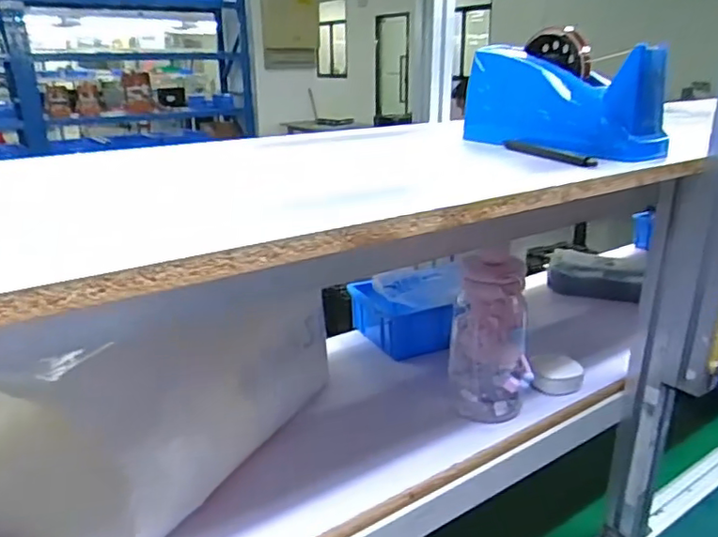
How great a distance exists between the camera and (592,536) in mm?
749

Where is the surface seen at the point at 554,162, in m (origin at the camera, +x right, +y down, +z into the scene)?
(0.179, -0.097, 0.553)

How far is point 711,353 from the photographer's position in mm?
614

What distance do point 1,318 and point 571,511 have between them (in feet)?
2.37

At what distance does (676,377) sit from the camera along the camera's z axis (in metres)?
0.65

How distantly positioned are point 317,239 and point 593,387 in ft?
1.62

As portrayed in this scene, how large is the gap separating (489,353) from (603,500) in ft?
0.98

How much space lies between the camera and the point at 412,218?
0.39 meters

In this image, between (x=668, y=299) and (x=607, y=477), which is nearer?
(x=668, y=299)

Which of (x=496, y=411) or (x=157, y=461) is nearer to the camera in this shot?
(x=157, y=461)

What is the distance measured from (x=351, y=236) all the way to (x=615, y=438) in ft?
1.72

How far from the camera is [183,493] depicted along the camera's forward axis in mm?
479

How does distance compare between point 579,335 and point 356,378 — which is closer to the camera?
point 356,378

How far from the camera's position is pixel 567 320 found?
2.973 ft

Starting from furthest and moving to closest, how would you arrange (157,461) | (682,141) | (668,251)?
1. (682,141)
2. (668,251)
3. (157,461)

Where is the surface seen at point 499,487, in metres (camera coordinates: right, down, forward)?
(0.142, 0.222, 0.610)

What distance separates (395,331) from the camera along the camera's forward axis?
0.75 metres

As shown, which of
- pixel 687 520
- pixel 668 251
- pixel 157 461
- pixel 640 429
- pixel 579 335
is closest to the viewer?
pixel 157 461

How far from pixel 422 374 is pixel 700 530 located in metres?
0.60

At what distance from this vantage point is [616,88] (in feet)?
1.80

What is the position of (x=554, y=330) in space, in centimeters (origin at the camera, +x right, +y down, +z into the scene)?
(30.1, 9.6, 92.9)

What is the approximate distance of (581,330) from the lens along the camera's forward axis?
87.7 cm

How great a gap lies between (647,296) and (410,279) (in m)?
0.29
